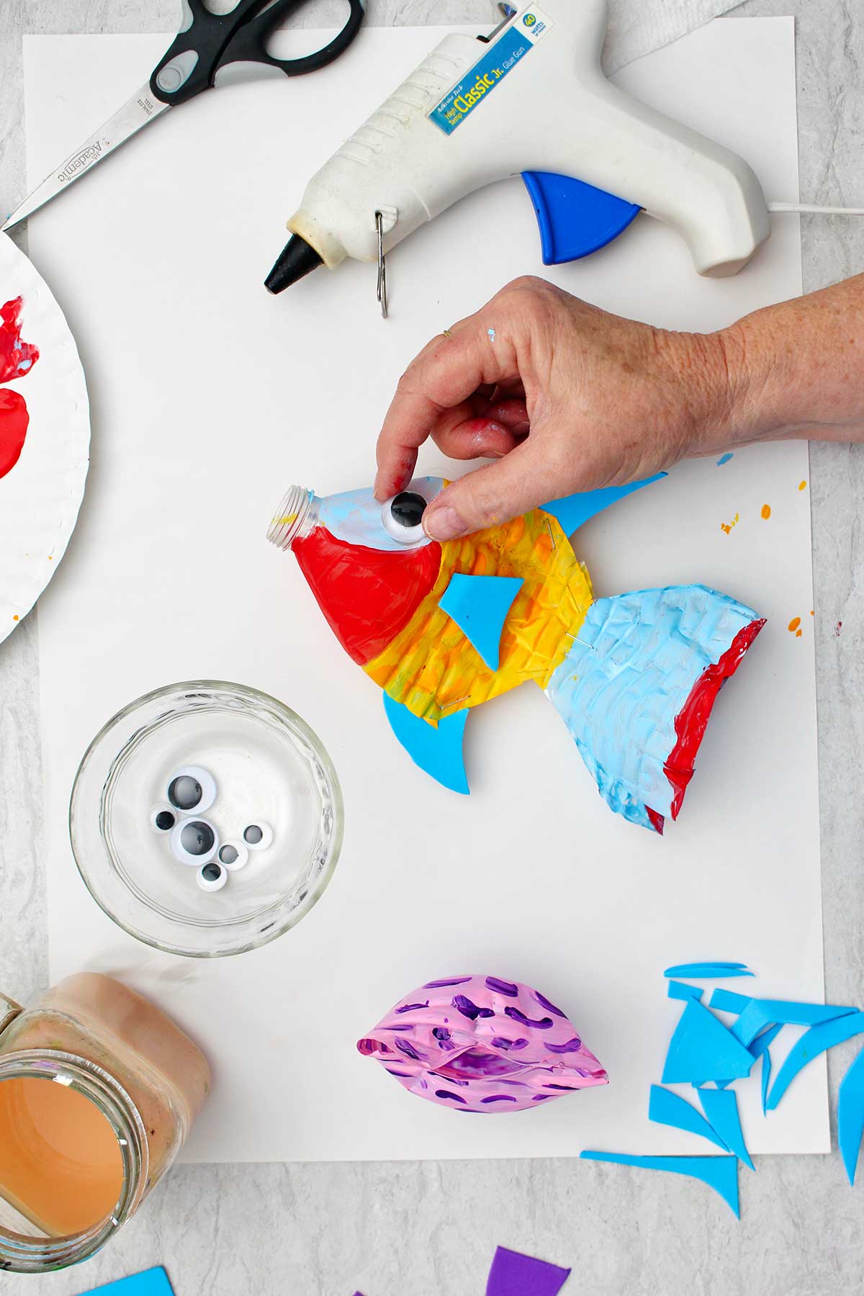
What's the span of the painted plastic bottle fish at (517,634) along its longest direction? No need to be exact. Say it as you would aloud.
seven inches
